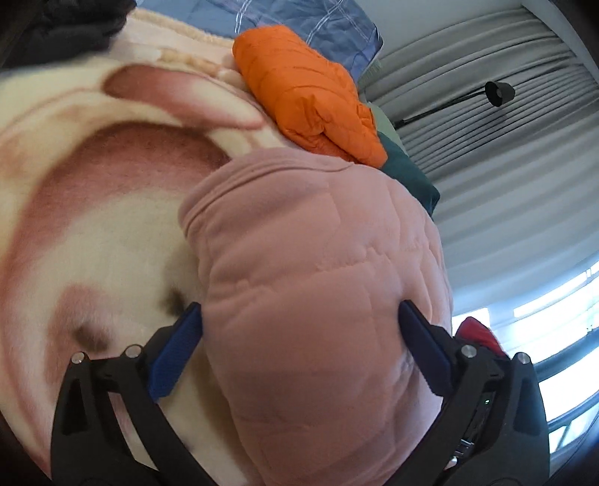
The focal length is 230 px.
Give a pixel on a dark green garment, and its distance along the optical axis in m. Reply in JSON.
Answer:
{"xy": [407, 168], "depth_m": 0.400}

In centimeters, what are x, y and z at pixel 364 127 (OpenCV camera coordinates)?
(9.5, -16.4, 30.3)

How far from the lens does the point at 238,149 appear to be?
196 millimetres

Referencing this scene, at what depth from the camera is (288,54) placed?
0.26 metres

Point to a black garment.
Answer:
(56, 29)

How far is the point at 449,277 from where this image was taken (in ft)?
3.33

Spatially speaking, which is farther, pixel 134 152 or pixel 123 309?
pixel 134 152

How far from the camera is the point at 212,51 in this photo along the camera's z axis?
295 millimetres

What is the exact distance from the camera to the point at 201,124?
173 millimetres

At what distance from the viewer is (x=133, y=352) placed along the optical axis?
63 millimetres

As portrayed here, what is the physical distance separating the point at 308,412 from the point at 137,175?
0.16m

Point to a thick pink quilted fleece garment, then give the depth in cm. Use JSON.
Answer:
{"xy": [318, 261], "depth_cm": 9.5}

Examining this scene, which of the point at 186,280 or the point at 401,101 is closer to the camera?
the point at 186,280

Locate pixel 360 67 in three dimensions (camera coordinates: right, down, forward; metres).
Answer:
(0.294, -0.833, 0.868)

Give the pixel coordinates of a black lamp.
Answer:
(498, 93)

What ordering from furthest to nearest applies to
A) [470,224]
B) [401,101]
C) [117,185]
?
[401,101] → [470,224] → [117,185]

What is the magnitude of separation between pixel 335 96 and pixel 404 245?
24.3cm

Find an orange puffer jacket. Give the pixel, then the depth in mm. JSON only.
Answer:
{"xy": [310, 100], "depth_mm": 226}

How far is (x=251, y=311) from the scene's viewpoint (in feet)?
0.29

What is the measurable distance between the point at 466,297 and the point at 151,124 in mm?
1309

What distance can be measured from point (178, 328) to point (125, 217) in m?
0.08

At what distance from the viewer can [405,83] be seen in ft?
3.49
